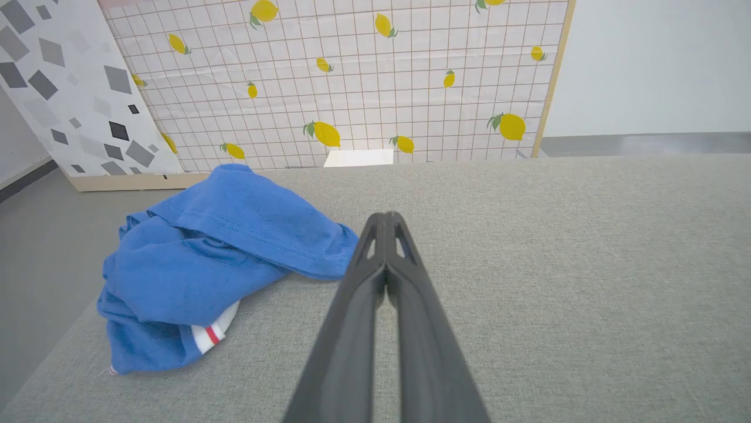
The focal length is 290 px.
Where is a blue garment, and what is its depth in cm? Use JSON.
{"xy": [223, 238], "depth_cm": 22.8}
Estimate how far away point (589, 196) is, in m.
0.331
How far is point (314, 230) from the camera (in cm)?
24.8
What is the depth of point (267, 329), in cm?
22.8
